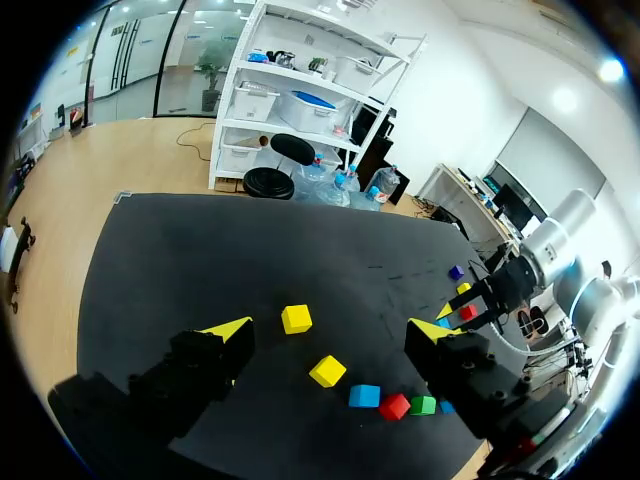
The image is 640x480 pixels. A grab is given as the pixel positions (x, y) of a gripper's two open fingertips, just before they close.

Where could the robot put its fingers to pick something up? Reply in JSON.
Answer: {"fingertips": [[310, 359], [338, 385]]}

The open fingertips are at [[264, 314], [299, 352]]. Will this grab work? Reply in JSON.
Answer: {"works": false, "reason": "slips"}

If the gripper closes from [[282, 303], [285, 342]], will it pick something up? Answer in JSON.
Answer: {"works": true}

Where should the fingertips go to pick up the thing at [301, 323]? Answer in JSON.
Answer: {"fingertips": [[276, 304], [312, 339]]}

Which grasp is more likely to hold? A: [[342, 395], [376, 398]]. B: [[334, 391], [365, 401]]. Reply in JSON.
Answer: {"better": "A", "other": "finger_hits_object"}

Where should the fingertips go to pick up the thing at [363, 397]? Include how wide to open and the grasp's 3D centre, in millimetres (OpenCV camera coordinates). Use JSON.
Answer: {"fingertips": [[348, 384], [372, 408]], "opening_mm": 54, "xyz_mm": [42, 206, 229]}

